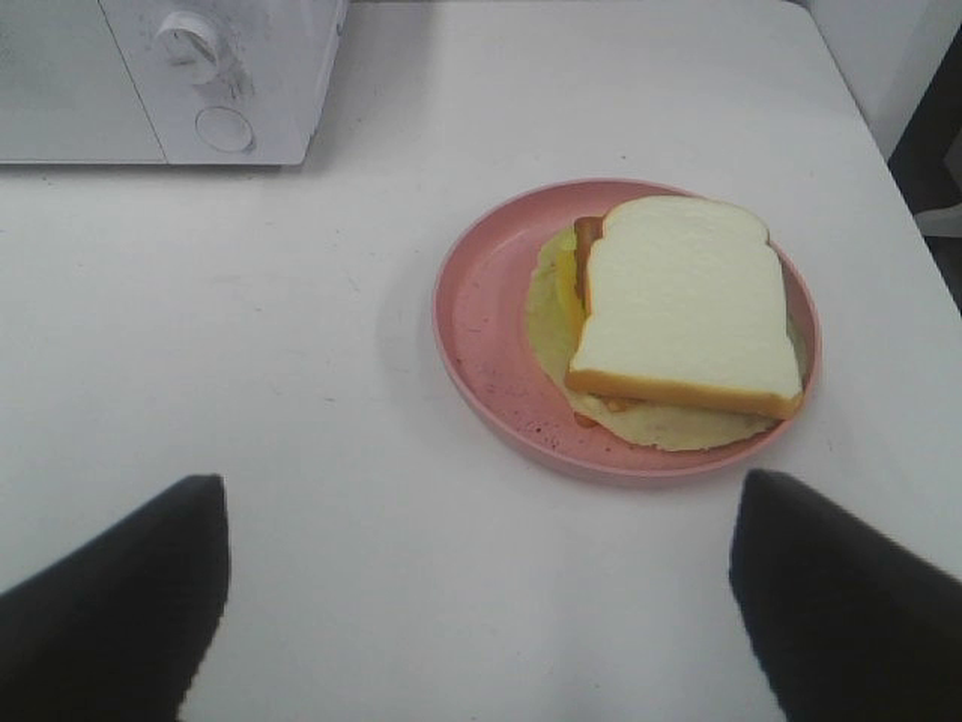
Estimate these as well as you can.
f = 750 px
What lateral offset do the fingertips have to make up to be aligned with the round pink plate located at x=489, y=322? Report lengths in metres. right 0.012
Left or right of the gripper: the sandwich located at x=684, y=316? right
Question for the scene: gripper goes 0.1 metres ahead in its facing direction — is the sandwich located at x=684, y=316 still beyond it? Write 1 for yes and 0 for no. 1
would 0.73 metres of forward travel leave the gripper short of the round pink plate located at x=489, y=322
Write 1 for yes and 0 for no. 0
